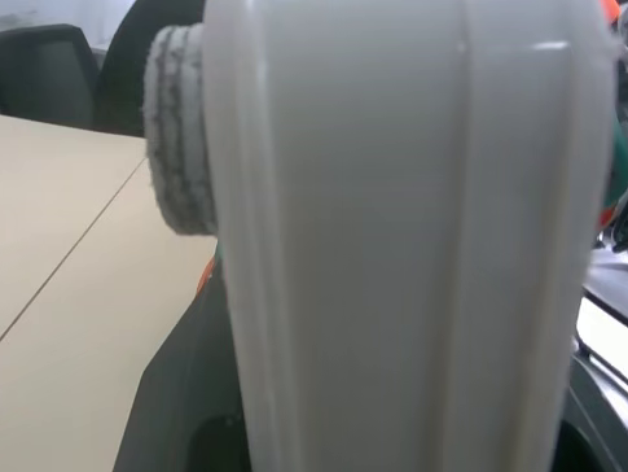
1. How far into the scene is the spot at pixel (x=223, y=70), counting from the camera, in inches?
approx. 2.2 inches
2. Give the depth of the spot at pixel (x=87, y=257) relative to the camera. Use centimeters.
approx. 44.3 centimeters
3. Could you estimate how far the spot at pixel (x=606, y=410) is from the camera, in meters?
approx. 0.072 meters
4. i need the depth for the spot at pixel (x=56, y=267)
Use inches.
approx. 16.6 inches
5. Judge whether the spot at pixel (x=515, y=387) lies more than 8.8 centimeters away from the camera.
no
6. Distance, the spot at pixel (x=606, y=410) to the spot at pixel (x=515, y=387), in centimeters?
approx. 1.7 centimeters
